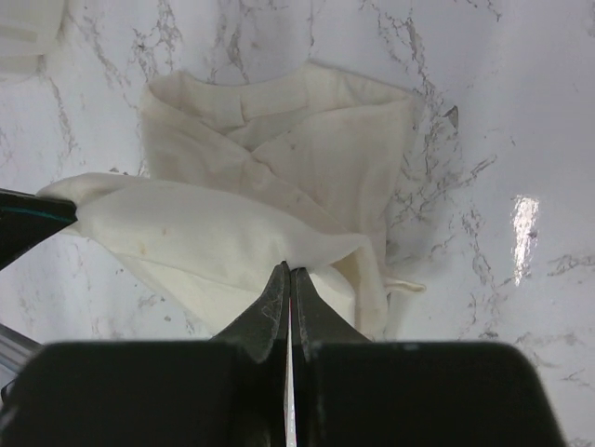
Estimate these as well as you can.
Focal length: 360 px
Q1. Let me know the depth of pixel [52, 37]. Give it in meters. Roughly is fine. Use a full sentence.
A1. Pixel [52, 37] sits 0.39 meters from the camera.

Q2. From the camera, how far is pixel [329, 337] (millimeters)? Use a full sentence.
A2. The estimated depth of pixel [329, 337] from the camera is 79 millimeters.

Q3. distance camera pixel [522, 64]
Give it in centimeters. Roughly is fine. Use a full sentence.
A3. Relative to the camera, pixel [522, 64] sits at a depth of 22 centimeters.

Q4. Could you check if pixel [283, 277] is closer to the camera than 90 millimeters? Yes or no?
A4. No.

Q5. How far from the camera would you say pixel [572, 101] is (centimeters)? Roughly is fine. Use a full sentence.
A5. Pixel [572, 101] sits 22 centimeters from the camera.

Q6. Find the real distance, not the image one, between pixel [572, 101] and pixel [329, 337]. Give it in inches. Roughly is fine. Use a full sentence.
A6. Going straight from pixel [572, 101] to pixel [329, 337] covers 9 inches.

